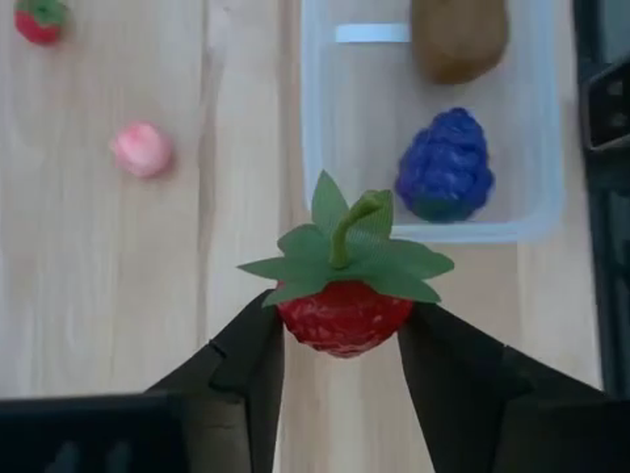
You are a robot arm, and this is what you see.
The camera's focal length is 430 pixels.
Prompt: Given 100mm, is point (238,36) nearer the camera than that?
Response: No.

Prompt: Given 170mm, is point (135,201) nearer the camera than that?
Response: No.

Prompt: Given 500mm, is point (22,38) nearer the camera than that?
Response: Yes.

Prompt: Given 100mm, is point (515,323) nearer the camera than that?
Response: No.

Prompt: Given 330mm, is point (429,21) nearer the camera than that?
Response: Yes.

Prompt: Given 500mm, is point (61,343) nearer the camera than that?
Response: Yes.

